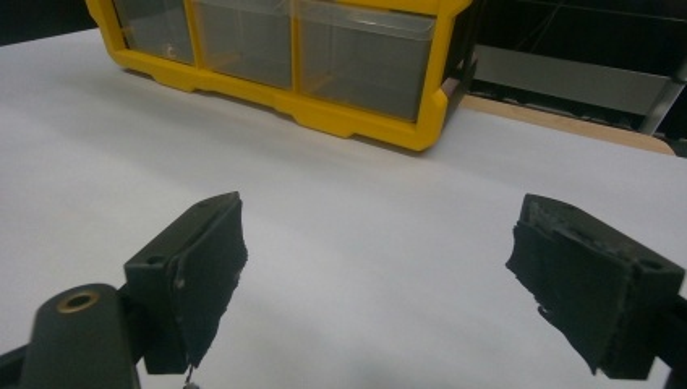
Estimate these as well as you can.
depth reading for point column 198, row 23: 34 centimeters
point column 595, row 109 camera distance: 141 centimeters
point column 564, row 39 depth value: 136 centimeters
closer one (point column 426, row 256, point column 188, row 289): point column 188, row 289
